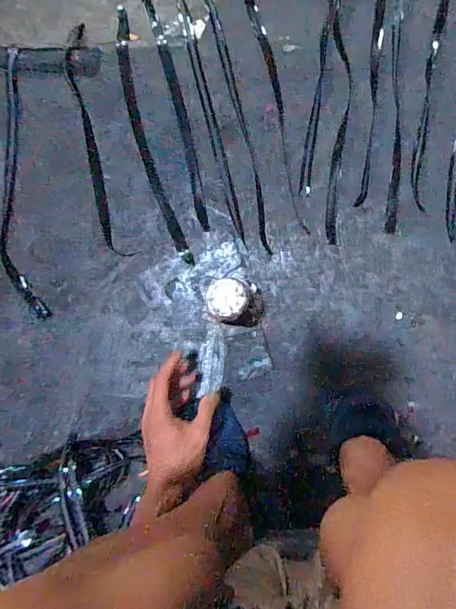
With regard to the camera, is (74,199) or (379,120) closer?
(379,120)

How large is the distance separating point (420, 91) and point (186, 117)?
0.39 metres

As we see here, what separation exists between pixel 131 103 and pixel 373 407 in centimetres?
61.8

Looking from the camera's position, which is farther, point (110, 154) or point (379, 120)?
point (110, 154)

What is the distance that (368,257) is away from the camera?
58.5cm

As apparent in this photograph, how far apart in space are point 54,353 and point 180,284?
214mm

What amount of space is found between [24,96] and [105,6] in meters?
0.22

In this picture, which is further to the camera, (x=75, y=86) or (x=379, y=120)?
(x=75, y=86)

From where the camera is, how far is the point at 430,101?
0.55m

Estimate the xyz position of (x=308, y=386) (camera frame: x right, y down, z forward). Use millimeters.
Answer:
(126, 122, 610)

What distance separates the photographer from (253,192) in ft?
2.02

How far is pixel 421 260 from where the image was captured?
570 mm

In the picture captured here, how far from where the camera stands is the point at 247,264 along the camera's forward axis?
62.3cm

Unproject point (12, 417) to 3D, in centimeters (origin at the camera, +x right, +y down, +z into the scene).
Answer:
(-31.4, 15.9, 65.4)

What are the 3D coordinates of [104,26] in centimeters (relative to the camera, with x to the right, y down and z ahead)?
(-21.7, -49.2, 65.5)

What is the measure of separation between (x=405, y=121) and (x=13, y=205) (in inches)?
25.22

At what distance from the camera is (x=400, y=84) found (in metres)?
0.56

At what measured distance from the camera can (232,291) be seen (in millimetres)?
464

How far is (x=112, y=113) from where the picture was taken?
2.081ft

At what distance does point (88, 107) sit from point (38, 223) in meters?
0.21

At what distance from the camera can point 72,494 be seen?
58.7 cm
